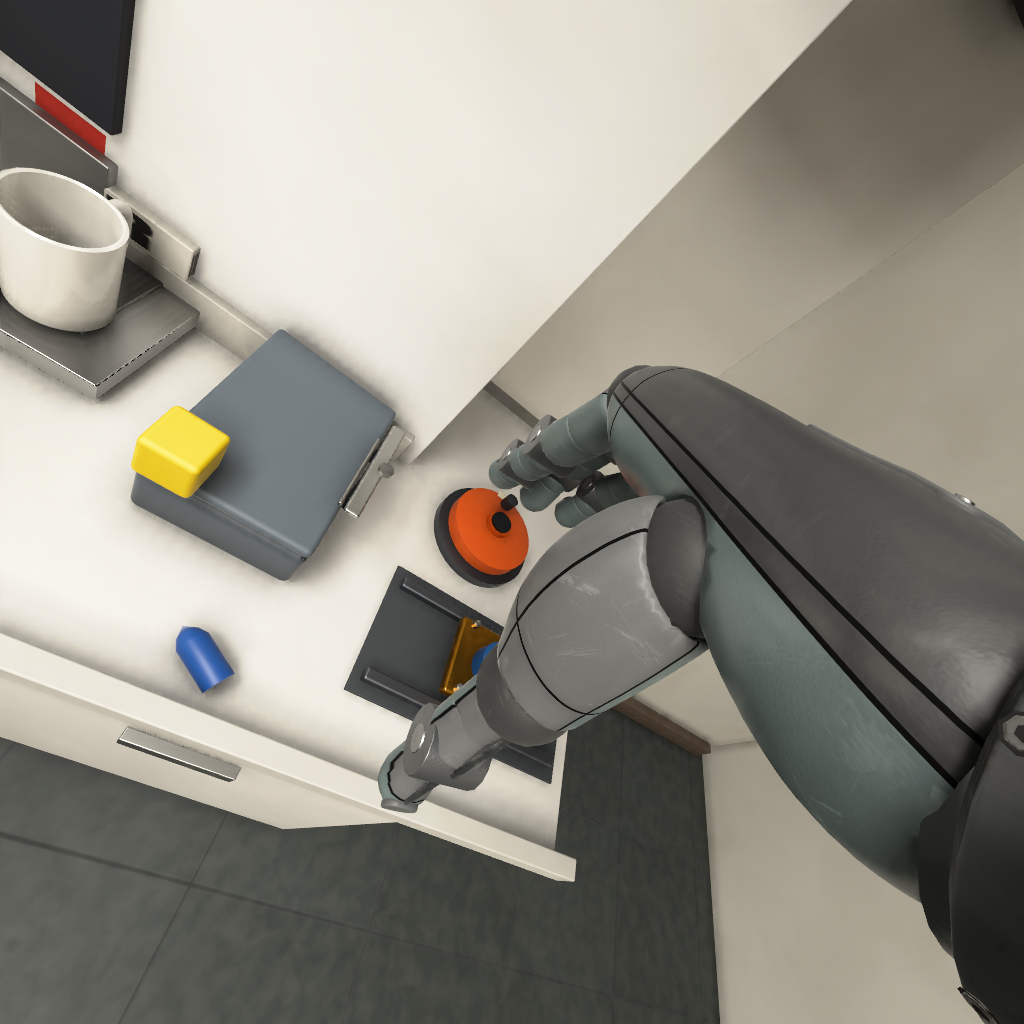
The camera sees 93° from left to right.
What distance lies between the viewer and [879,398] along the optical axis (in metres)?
0.90

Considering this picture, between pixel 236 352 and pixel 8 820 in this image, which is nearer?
pixel 236 352

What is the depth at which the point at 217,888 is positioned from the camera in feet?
3.34

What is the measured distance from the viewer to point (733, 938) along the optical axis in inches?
68.36

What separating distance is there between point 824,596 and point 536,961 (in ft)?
5.87

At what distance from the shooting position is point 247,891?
3.425 ft

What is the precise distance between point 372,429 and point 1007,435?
1.14 m

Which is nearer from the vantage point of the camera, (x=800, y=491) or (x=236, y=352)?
(x=800, y=491)

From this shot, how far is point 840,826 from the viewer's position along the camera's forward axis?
0.201 feet

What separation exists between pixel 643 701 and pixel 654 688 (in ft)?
0.45

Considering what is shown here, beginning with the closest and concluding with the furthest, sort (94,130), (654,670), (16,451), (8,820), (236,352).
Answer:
1. (654,670)
2. (16,451)
3. (94,130)
4. (236,352)
5. (8,820)

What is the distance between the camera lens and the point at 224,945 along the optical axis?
986 mm

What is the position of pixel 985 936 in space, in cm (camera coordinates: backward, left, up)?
(-4.4, -4.3, -3.9)

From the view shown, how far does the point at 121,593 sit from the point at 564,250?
1.530ft

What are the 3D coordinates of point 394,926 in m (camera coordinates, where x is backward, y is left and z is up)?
(-1.182, 0.285, -1.007)

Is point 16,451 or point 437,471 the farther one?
point 437,471

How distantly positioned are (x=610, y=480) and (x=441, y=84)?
343 millimetres

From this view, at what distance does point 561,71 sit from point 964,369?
897mm

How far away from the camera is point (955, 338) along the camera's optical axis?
2.639 feet

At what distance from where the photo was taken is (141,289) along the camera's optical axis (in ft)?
1.61

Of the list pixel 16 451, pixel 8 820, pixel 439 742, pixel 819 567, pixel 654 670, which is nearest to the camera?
pixel 819 567

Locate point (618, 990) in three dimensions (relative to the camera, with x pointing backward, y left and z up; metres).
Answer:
(-1.463, -0.320, -1.440)

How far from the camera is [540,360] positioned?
2.556ft
